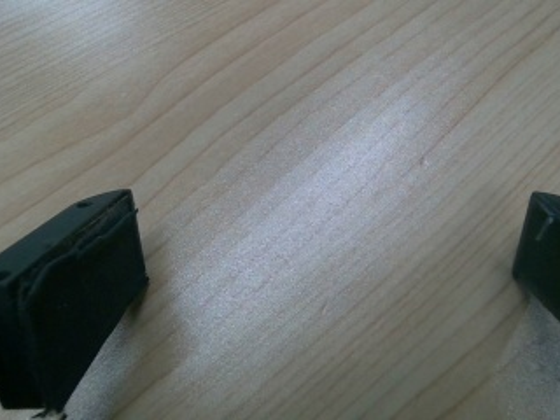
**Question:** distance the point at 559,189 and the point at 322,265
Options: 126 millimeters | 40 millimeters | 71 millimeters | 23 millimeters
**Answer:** 71 millimeters

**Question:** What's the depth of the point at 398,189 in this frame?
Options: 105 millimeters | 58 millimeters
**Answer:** 105 millimeters

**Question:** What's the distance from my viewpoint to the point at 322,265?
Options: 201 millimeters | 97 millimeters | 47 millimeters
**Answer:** 97 millimeters

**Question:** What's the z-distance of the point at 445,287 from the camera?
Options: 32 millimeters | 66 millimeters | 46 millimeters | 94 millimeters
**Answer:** 94 millimeters

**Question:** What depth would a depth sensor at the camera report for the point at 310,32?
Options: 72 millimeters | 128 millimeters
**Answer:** 128 millimeters

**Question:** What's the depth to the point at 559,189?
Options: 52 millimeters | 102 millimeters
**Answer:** 102 millimeters

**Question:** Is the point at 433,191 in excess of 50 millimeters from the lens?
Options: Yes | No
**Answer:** Yes

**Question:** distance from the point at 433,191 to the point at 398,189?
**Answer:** 10 millimeters

